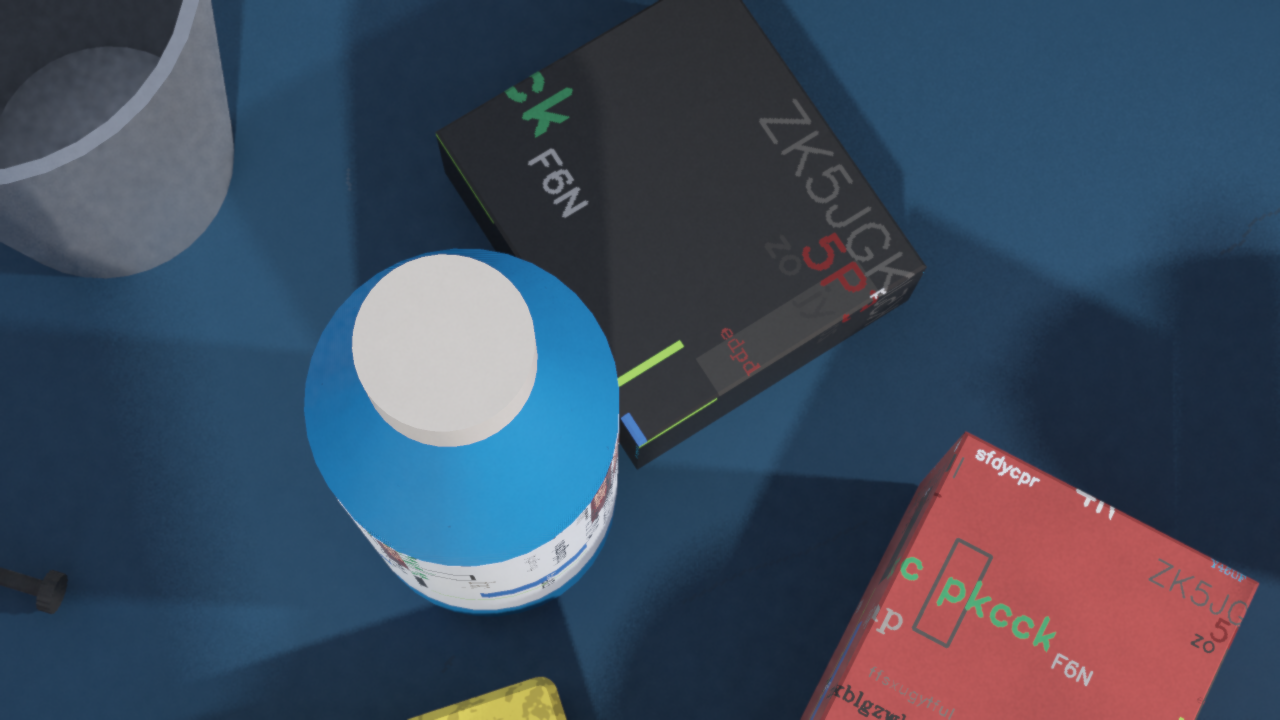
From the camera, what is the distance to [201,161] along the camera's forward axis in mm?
446

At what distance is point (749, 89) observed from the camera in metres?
0.467

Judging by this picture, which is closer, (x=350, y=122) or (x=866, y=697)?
(x=866, y=697)

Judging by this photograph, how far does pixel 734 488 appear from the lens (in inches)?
18.77

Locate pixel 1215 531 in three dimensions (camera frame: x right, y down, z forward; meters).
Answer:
(0.135, 0.040, 0.476)

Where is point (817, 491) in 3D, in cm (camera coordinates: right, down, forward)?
(4.2, 3.1, 47.7)

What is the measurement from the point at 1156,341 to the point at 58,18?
272 mm

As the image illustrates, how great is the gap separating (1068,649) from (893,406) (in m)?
0.093

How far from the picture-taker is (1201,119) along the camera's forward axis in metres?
0.500

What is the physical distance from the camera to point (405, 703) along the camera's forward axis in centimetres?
46.4

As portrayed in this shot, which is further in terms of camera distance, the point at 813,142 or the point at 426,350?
the point at 813,142

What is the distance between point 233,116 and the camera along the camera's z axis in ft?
1.627

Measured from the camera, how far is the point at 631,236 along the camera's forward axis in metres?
0.459

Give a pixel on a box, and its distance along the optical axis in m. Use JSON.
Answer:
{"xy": [684, 211], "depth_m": 0.460}

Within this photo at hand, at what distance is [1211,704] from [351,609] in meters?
0.199

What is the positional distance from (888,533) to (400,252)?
0.440ft

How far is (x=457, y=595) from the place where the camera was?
0.432 meters

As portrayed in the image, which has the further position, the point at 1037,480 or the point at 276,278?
the point at 276,278
